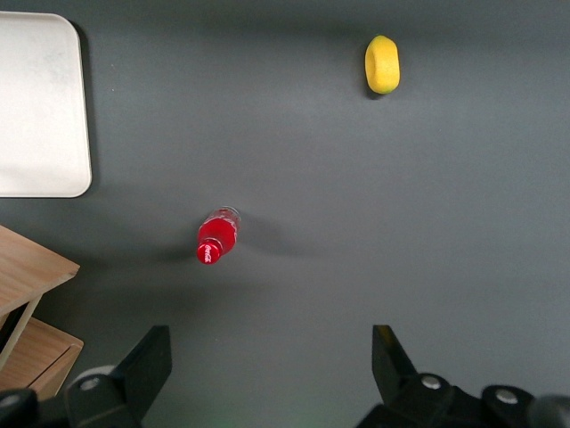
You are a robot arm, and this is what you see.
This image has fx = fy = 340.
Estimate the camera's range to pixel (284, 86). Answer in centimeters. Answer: 55.0
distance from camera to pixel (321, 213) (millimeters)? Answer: 592
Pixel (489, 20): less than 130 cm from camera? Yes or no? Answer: yes
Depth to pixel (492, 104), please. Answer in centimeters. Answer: 58.1
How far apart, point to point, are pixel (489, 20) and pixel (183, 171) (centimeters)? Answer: 55.8
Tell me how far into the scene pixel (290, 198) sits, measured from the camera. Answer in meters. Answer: 0.583
